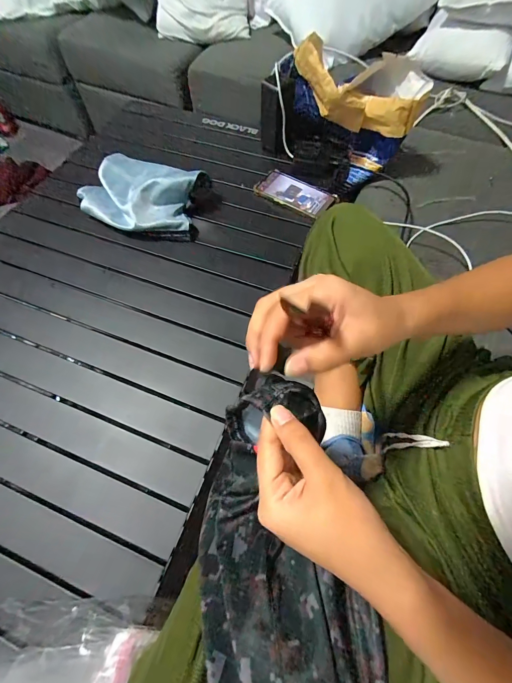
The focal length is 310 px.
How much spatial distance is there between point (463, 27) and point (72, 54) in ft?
4.239

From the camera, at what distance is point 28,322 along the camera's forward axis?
0.503 metres

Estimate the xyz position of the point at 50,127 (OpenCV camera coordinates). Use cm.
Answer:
(-94.6, -98.5, 140.9)

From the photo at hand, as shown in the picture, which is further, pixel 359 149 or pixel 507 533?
pixel 359 149

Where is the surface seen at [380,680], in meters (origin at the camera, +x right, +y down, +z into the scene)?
(0.092, 0.250, 0.226)

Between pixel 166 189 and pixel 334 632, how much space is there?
2.099ft

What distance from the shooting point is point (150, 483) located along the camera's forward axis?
395mm

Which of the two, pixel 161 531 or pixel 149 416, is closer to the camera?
pixel 161 531

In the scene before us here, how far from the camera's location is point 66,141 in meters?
1.454

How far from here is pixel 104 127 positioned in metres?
1.368

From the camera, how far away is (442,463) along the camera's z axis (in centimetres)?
33.9

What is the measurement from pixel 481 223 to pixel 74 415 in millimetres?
859

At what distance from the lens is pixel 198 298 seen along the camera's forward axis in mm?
526

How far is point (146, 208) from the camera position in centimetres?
56.5

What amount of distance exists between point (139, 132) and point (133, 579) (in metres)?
1.625

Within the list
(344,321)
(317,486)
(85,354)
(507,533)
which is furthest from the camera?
(85,354)

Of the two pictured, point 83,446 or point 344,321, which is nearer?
point 344,321

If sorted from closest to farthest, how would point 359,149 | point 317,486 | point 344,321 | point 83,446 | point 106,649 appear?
point 317,486
point 344,321
point 106,649
point 83,446
point 359,149

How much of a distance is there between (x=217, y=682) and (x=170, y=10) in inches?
61.15

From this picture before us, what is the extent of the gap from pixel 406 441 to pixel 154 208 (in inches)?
22.22

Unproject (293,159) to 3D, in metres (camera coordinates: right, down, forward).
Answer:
(0.084, -0.401, 0.675)

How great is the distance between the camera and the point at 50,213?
24.36 inches

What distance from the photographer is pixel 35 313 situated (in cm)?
51.0
